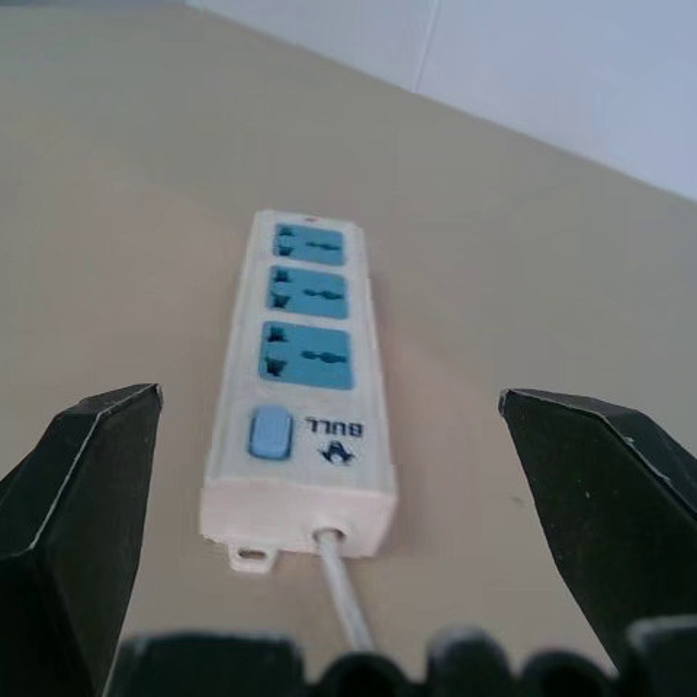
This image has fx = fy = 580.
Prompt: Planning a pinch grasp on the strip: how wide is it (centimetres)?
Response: 5.5

